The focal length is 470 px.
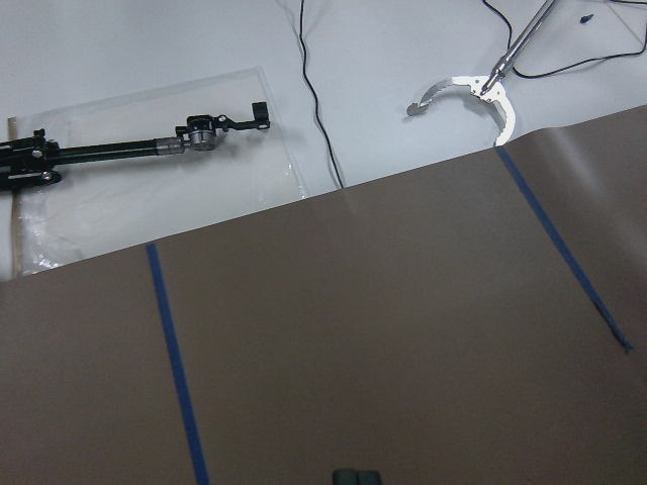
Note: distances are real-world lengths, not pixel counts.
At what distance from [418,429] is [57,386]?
31.6cm

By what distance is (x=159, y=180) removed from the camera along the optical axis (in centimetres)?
61.9

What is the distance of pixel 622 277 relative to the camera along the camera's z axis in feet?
1.550

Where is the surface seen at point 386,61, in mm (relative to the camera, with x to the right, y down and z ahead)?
(96, -283, 722)

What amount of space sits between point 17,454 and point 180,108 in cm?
46.1

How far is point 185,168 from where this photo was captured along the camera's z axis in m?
0.627

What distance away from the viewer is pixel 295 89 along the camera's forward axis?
27.21 inches

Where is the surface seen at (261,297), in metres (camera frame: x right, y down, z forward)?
(-0.060, 0.050, 0.450)

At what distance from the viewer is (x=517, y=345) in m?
0.439

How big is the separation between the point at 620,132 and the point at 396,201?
28.7 cm

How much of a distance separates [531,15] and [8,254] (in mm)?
853

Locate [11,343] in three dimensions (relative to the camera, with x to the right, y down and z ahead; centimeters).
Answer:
(-28.3, 8.9, 42.5)

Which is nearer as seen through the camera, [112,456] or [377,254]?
[112,456]

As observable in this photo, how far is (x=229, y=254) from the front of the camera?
46.9cm

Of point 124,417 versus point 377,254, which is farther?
point 377,254

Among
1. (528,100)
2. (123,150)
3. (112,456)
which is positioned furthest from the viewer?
(528,100)

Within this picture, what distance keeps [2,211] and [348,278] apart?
456 millimetres

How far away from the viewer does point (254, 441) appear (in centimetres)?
39.7

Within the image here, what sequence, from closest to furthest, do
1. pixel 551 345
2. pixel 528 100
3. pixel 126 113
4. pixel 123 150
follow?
pixel 551 345 < pixel 123 150 < pixel 126 113 < pixel 528 100

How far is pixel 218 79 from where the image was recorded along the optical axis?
688 millimetres

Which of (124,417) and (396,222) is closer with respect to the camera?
(124,417)

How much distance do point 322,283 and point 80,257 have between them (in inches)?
12.37

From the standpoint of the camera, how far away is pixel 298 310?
44.6 cm
